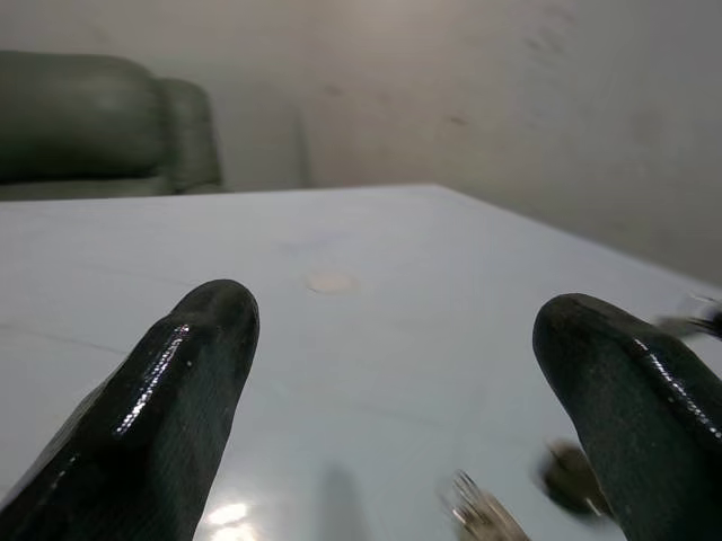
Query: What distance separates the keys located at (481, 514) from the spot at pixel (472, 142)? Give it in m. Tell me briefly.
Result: Approximately 0.854 metres.
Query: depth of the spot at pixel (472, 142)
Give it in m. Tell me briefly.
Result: Maybe 0.958 metres.
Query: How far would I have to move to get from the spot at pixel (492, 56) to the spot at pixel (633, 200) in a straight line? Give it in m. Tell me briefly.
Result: Looks like 0.379 metres.
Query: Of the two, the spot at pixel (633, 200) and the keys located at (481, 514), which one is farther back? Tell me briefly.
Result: The spot at pixel (633, 200) is the farther one.
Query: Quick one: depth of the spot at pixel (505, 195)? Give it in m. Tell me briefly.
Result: It's roughly 0.911 metres from the lens.
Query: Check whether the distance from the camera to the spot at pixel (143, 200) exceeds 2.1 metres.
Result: nope
